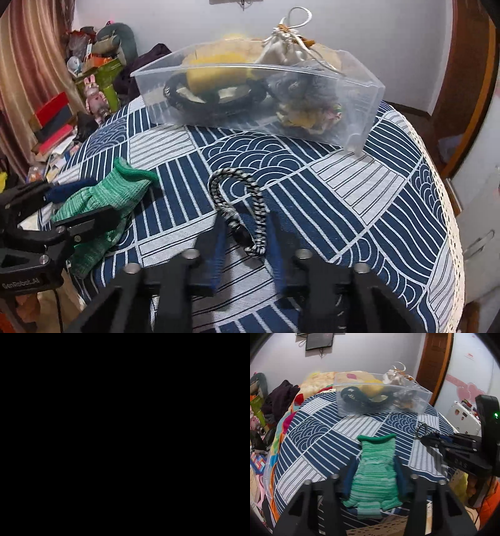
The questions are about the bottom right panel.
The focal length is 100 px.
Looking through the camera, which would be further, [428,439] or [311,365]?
[311,365]

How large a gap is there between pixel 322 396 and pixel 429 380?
2.15 metres

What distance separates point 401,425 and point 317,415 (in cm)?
18.9

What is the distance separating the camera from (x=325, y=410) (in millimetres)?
200

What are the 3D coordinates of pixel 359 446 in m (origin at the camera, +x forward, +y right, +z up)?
(0.149, -0.025, -0.019)

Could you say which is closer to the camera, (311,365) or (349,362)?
(311,365)

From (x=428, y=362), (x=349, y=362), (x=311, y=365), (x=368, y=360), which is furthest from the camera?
(x=428, y=362)

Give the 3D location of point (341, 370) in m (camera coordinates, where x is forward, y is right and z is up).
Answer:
(1.199, -0.526, 1.004)

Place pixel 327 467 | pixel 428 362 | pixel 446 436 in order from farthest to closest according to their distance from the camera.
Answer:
pixel 428 362, pixel 446 436, pixel 327 467

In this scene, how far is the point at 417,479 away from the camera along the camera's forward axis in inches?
2.77

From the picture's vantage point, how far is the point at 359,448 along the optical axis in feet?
0.47

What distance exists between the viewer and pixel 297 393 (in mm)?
451

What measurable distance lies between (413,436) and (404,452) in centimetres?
5.0

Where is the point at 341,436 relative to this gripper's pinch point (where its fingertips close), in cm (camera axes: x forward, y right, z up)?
(2.7, -5.7, 3.1)

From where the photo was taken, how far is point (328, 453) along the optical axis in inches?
5.03

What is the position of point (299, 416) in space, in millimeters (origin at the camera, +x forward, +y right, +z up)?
(173, -182, 41)

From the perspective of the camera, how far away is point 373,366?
4.578 ft

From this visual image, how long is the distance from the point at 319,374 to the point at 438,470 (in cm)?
94.7

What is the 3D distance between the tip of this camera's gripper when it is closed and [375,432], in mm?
60

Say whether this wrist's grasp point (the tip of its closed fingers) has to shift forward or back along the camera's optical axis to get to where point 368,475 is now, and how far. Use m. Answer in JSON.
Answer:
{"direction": "back", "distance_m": 0.041}

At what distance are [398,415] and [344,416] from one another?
128mm

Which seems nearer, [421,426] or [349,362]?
[421,426]

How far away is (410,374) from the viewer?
1859 millimetres

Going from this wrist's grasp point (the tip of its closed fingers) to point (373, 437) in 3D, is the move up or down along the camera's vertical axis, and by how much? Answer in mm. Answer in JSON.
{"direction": "up", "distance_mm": 29}

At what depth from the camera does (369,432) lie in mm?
173

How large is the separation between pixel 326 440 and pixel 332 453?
28mm

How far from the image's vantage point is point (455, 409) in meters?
0.61
